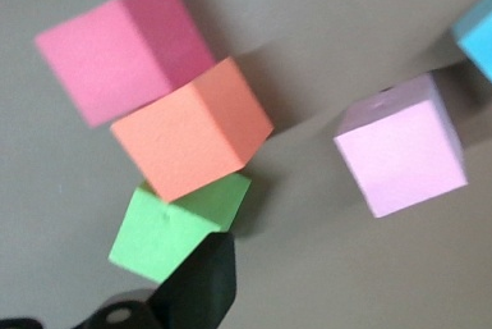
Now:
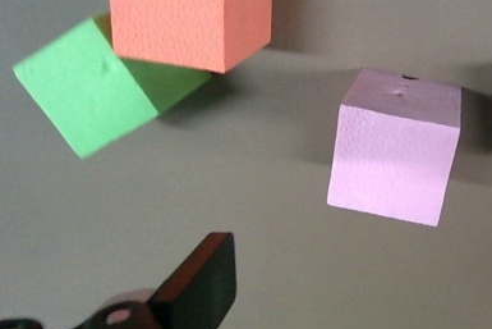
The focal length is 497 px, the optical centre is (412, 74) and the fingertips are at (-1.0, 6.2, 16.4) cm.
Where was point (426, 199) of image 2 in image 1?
[443, 167]
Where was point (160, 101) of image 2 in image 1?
[221, 219]
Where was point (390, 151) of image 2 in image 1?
[392, 148]
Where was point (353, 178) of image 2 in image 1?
[381, 186]
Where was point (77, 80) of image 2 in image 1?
[153, 238]
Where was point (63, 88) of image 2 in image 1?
[147, 250]
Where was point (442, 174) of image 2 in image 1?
[440, 140]
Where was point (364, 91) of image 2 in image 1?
[353, 118]
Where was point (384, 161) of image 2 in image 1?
[393, 159]
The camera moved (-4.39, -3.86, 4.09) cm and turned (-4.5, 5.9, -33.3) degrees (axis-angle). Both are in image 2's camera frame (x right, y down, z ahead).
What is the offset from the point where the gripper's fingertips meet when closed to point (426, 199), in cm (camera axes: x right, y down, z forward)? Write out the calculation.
In image 1: (443, 167)
Lens distortion: small
With the camera's turn undone = (443, 167) rotated by (4.5, -5.9, 33.3) degrees = (350, 117)
Shift in y = 117 - 199 = -82 px
Pixels from centre = 117 - 74 = 43 px
Depth = (focal length * move down - pixels from centre * move ahead) / shift = (497 * (-3.86) - 43 * 4.09) / (-82) = (-1918.42 - 175.87) / (-82) = -2094.29 / (-82) = 25.5 cm
Right of the camera = (x - centre x) * depth / focal length = (426 - 412) * 25.5 / 497 = 0.7 cm
Down from the camera = (y - centre y) * depth / focal length = (199 - 74) * 25.5 / 497 = 6.4 cm
Offset = (right, down, depth) - fingertips = (0.7, 6.4, 25.5) - (-1.0, 6.2, 16.4) = (1.7, 0.2, 9.1) cm
Between the fingers? no
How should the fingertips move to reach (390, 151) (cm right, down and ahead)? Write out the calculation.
In image 1: (392, 148)
Lens distortion: small
With the camera's turn undone = (392, 148) rotated by (4.5, -5.9, 33.3) degrees = (317, 74)
Shift in y = 74 - 151 = -77 px
Pixels from centre = 74 - 74 = 0 px
Depth = (focal length * move down - pixels from centre * move ahead) / shift = (497 * (-3.86) - 0 * 4.09) / (-77) = (-1918.42 - 0) / (-77) = -1918.42 / (-77) = 24.9 cm
Right of the camera = (x - centre x) * depth / focal length = (390 - 412) * 24.9 / 497 = -1.1 cm
Down from the camera = (y - centre y) * depth / focal length = (151 - 74) * 24.9 / 497 = 3.9 cm
Offset = (right, down, depth) - fingertips = (-1.1, 3.9, 24.9) - (-1.0, 6.2, 16.4) = (-0.1, -2.3, 8.5) cm
Between the fingers? no
